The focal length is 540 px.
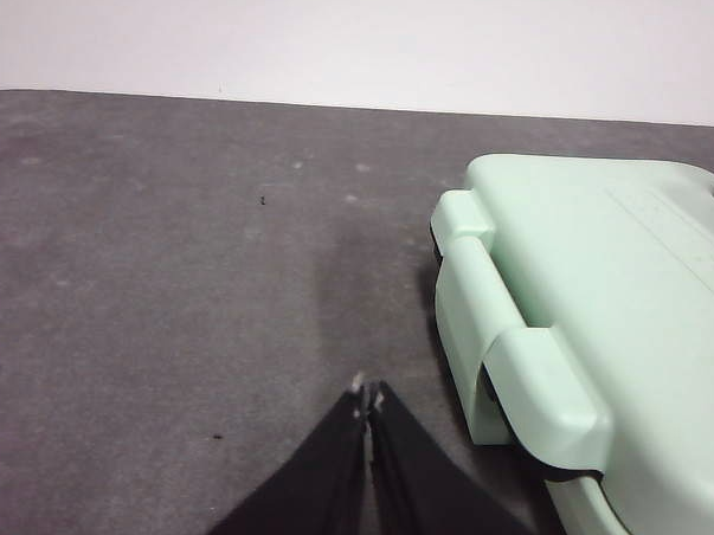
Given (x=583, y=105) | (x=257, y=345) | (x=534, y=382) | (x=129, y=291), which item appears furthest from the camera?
(x=583, y=105)

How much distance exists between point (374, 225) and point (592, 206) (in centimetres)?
18.6

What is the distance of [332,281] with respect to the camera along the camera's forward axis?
36.5cm

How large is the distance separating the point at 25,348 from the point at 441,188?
1.152 ft

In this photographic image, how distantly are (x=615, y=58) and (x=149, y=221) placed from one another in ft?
2.018

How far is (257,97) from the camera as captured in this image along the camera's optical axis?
682 millimetres

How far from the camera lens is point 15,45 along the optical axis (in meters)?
0.627

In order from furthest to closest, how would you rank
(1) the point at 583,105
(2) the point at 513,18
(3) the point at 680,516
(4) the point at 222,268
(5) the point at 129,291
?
1. (1) the point at 583,105
2. (2) the point at 513,18
3. (4) the point at 222,268
4. (5) the point at 129,291
5. (3) the point at 680,516

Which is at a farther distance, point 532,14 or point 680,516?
point 532,14

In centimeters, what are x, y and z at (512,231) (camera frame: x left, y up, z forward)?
(-7.7, 1.8, 26.5)

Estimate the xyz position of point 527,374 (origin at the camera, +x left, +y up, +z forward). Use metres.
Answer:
(-0.061, -0.038, 0.190)

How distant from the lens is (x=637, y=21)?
2.208 feet

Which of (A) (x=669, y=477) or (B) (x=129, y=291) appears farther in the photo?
(B) (x=129, y=291)

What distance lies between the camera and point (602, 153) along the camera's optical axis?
0.612 metres

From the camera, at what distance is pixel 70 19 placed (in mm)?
619

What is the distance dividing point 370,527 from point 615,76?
0.691m

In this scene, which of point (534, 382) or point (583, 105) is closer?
point (534, 382)

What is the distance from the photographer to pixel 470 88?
701 mm

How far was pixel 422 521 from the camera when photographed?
0.070m

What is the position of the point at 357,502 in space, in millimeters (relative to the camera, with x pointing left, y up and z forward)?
(0, -46, 106)

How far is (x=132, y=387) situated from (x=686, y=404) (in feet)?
0.797

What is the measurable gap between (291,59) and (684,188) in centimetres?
49.0

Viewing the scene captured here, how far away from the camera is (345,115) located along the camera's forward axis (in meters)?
0.663
